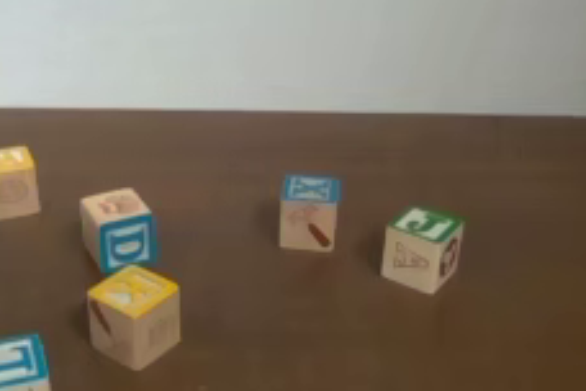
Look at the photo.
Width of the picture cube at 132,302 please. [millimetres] My estimate is 40 millimetres.
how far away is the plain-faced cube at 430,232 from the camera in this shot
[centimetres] It's roughly 42.0 centimetres from the lens.
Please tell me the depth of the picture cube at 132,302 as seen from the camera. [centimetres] Maybe 36.5 centimetres.
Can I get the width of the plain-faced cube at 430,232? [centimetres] I'd put it at 3.8 centimetres.
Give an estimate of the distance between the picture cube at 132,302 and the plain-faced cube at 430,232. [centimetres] 15.6 centimetres
